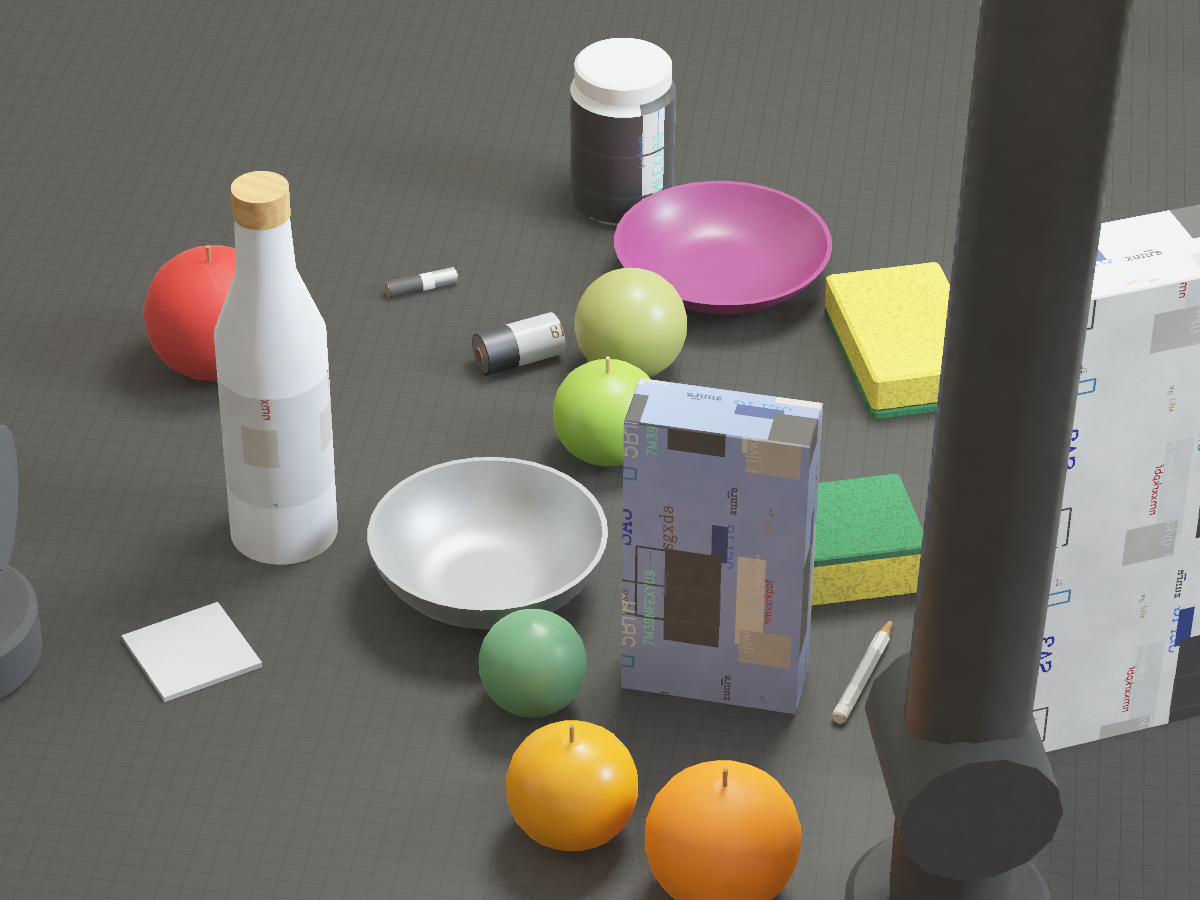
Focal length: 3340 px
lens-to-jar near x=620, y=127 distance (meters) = 2.06
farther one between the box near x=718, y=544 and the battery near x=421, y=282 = battery
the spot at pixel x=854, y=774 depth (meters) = 1.72
